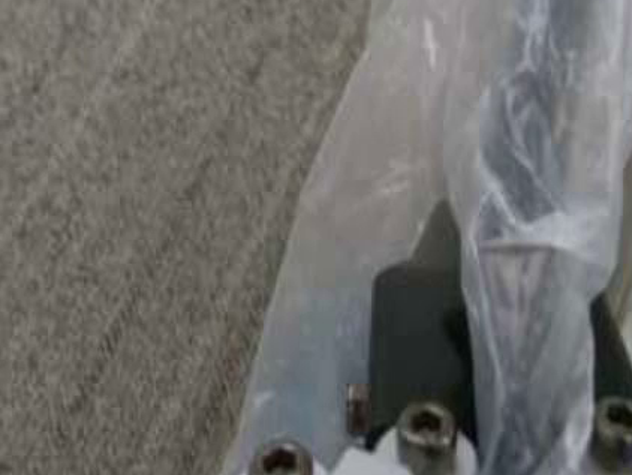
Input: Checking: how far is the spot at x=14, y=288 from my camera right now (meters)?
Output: 0.425m or so.
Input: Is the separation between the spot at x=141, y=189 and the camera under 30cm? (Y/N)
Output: N
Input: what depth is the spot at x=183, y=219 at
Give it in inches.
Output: The camera is 17.6in from the spot at x=183, y=219.
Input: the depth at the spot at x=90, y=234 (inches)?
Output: It's about 17.3in away.
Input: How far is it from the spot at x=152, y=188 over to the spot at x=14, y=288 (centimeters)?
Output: Approximately 8.5cm.
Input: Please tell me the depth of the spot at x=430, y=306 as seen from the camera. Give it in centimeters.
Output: The camera is 12.1cm from the spot at x=430, y=306.
